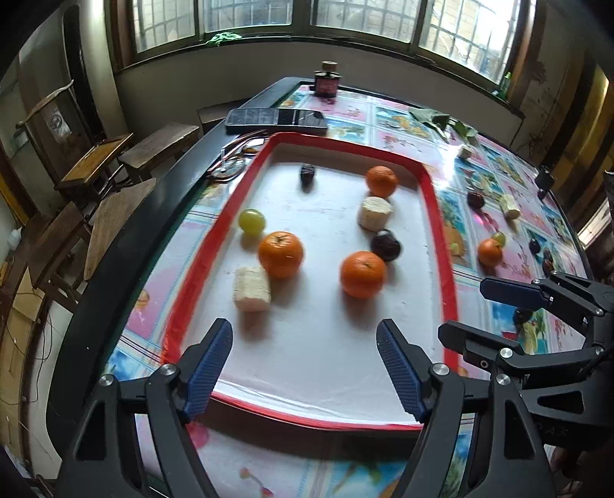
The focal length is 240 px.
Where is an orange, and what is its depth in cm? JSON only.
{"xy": [363, 270], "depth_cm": 16.3}
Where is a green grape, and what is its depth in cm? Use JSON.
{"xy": [252, 222], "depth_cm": 20.0}
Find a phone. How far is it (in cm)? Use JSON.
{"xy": [240, 120], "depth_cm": 32.0}
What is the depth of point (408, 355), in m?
0.08
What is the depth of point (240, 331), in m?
0.16
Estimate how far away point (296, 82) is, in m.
0.51
